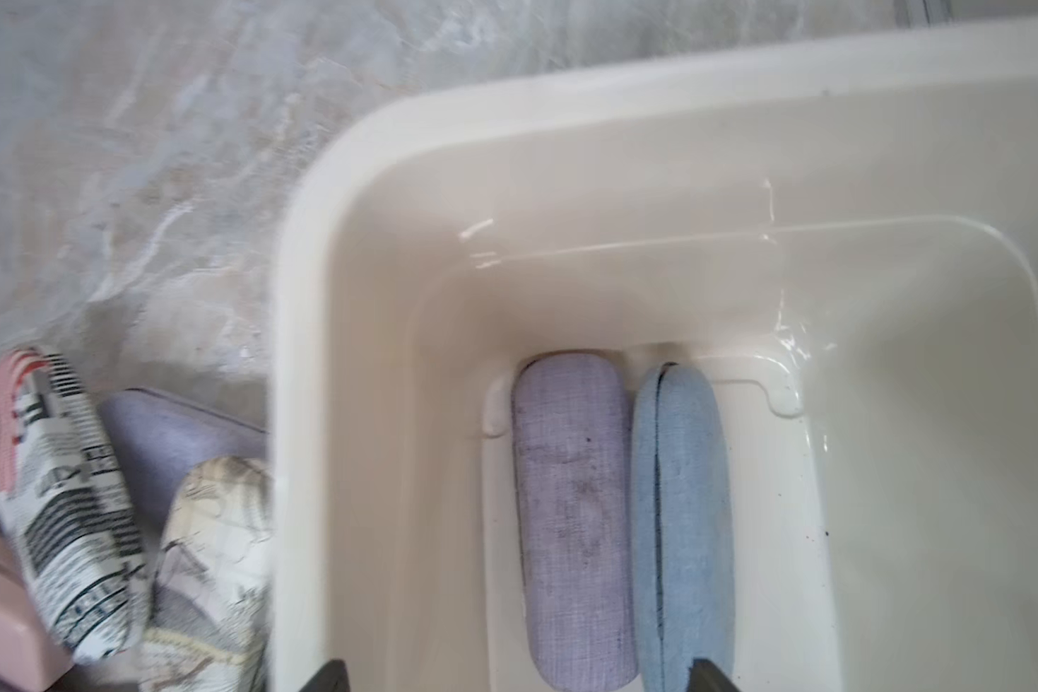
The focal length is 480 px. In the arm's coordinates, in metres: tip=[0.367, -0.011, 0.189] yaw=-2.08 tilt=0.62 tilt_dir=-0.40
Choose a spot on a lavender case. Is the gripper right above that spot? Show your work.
Lavender case: at (570, 526)
Spot straight below the gripper: (535, 568)
Error right in the picture ≈ 0.017 m
Error up in the picture ≈ 0.020 m
Picture right, in the arm's axes = (cos(yaw), sin(yaw)) = (cos(-2.08), sin(-2.08)) = (-0.487, -0.873)
Picture up, in the arm's axes = (-sin(yaw), cos(yaw)) = (0.873, -0.487)
Move = error right · picture right + error up · picture up = 0.017 · (-0.487, -0.873) + 0.020 · (0.873, -0.487) = (0.009, -0.025) m
Target = tip + move = (0.367, -0.011) + (0.009, -0.025) = (0.376, -0.036) m
Length of the move = √(0.009² + (-0.025)²) = 0.027 m
Lined up (within 0.02 m)? 0.027 ≥ 0.02, so no
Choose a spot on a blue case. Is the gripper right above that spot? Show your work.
Blue case: at (684, 547)
Spot straight below the gripper: (535, 568)
Error right in the picture ≈ 0.067 m
Error up in the picture ≈ 0.012 m
Picture right, in the arm's axes = (cos(yaw), sin(yaw)) = (cos(-2.08), sin(-2.08)) = (-0.487, -0.873)
Picture up, in the arm's axes = (-sin(yaw), cos(yaw)) = (0.873, -0.487)
Move = error right · picture right + error up · picture up = 0.067 · (-0.487, -0.873) + 0.012 · (0.873, -0.487) = (-0.022, -0.064) m
Target = tip + move = (0.367, -0.011) + (-0.022, -0.064) = (0.345, -0.075) m
Length of the move = √((-0.022)² + (-0.064)²) = 0.068 m
Lined up (within 0.02 m)? 0.068 ≥ 0.02, so no
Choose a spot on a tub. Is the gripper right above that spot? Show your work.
Tub: at (287, 430)
Spot straight below the gripper: (535, 568)
Error right in the picture ≈ -0.051 m
Error up in the picture ≈ 0.047 m
Picture right, in the arm's axes = (cos(yaw), sin(yaw)) = (cos(-2.08), sin(-2.08)) = (-0.487, -0.873)
Picture up, in the arm's axes = (-sin(yaw), cos(yaw)) = (0.873, -0.487)
Move = error right · picture right + error up · picture up = -0.051 · (-0.487, -0.873) + 0.047 · (0.873, -0.487) = (0.066, 0.022) m
Target = tip + move = (0.367, -0.011) + (0.066, 0.022) = (0.433, 0.011) m
Length of the move = √(0.066² + 0.022²) = 0.070 m
Lined up (within 0.02 m)? 0.070 ≥ 0.02, so no
